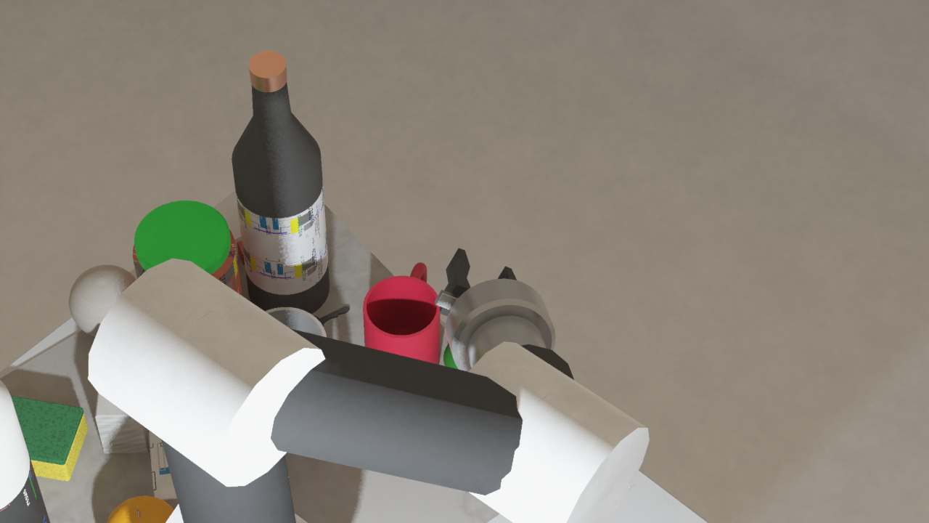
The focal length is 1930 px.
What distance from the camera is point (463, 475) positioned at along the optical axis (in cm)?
129.4

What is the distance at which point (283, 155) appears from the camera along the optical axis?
5.270 feet

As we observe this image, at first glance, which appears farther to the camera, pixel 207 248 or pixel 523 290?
pixel 207 248

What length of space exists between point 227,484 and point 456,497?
1.492 ft

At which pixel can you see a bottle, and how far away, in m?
(280, 197), 1.628 m

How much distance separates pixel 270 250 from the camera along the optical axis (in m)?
1.687

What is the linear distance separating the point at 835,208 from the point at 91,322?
1.495 meters

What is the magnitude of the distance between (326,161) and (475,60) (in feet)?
1.027

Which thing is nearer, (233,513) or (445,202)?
(233,513)

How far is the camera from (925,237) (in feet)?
9.430

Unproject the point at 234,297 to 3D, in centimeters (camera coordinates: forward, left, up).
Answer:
(125.0, 14.9, -2.3)

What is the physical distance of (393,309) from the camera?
173.4 cm

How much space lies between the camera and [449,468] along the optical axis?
1.289 m

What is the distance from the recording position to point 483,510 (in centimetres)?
165.1

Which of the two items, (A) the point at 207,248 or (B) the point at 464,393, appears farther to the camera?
(A) the point at 207,248

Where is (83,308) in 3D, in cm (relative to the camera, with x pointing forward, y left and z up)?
(170.8, 33.8, -4.2)

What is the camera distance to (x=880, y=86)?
3.058m

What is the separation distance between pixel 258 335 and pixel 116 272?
537mm
